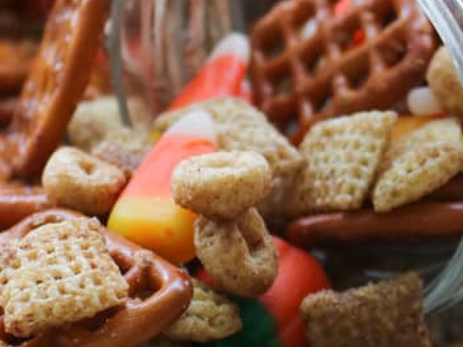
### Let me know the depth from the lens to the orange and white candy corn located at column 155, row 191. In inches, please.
11.5

